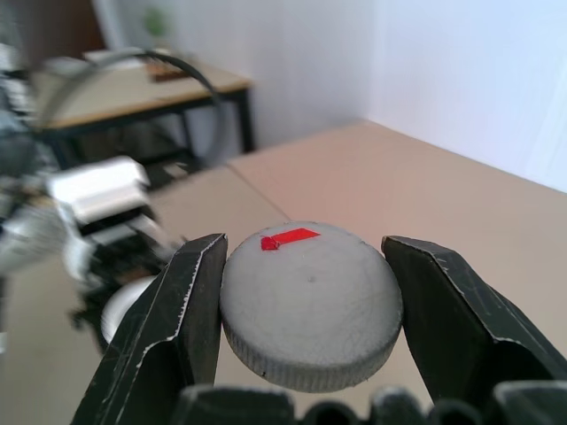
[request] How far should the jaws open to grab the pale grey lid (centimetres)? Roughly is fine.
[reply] 4
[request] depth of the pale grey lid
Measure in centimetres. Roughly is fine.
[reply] 8
